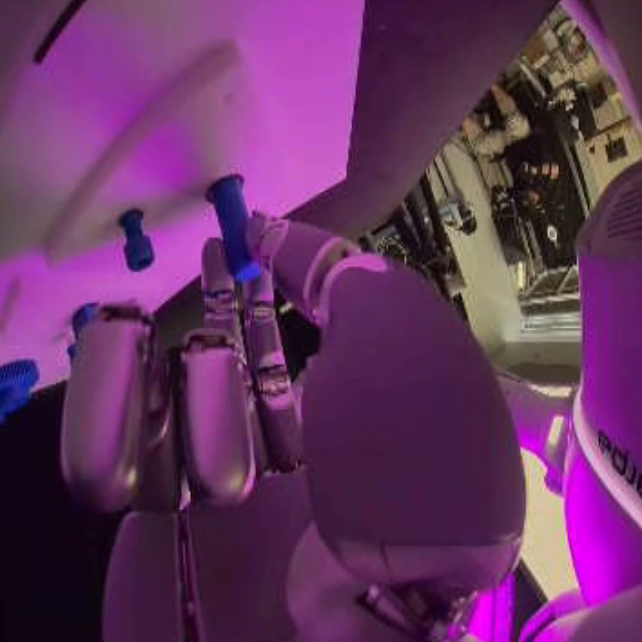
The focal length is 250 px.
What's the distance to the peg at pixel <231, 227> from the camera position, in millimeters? 116 millimeters
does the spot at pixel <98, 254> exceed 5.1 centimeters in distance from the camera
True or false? true
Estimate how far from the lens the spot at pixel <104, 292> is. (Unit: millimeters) 122 millimeters
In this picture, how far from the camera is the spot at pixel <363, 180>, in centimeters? 25.4 centimeters
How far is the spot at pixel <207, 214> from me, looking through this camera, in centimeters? 13.5 centimeters
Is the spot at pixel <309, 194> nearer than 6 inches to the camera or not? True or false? false
